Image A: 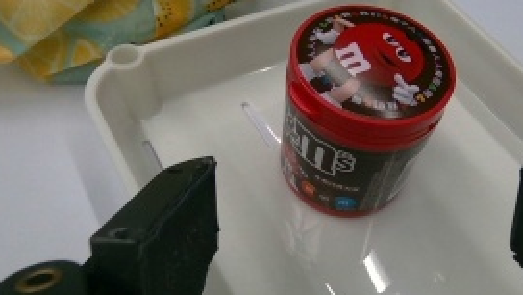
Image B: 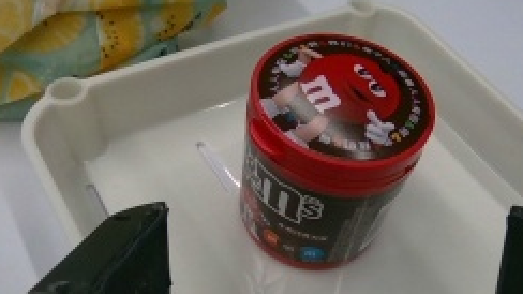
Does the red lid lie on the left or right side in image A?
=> right
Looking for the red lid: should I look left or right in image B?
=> right
